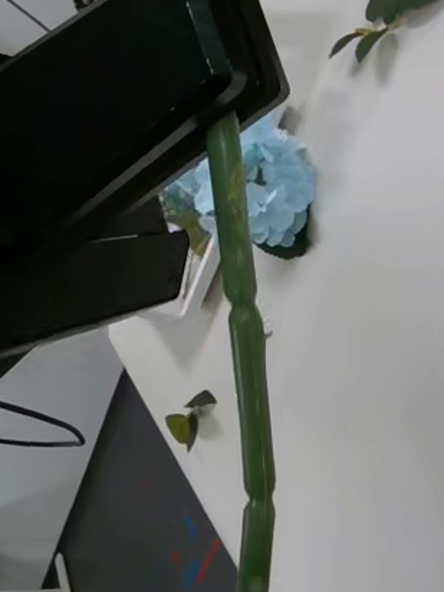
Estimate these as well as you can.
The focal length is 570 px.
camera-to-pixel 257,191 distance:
65 cm
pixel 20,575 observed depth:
315 cm
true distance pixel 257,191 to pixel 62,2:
194 cm
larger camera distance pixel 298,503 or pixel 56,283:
pixel 298,503
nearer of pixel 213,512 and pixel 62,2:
pixel 213,512
